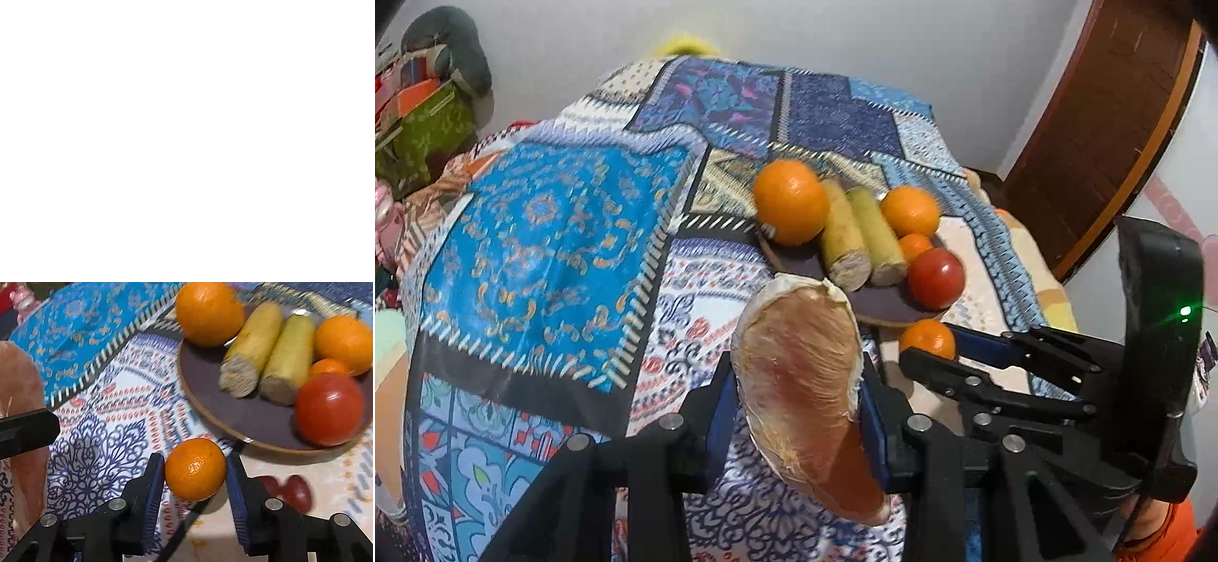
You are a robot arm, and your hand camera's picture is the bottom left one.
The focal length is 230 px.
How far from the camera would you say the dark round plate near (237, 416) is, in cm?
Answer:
16.5
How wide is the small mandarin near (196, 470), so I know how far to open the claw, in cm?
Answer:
2.8
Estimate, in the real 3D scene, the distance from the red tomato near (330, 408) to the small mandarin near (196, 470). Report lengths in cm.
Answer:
8.6
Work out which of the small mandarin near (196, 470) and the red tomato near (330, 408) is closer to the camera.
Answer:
small mandarin
